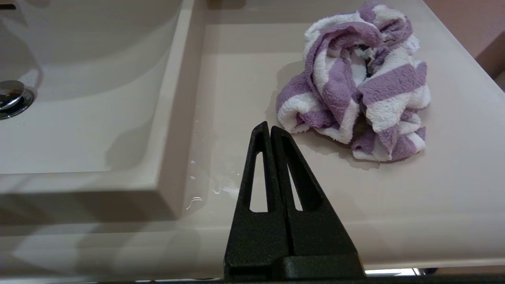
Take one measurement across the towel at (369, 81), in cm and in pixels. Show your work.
Real size ≈ 13.5 cm
Opposite edges: (303, 55), (428, 104)
Apparent size = √((428 − 303)² + (104 − 55)²) = 134 px
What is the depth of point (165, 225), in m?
0.21
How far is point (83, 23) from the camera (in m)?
0.38
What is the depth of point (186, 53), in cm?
27.6
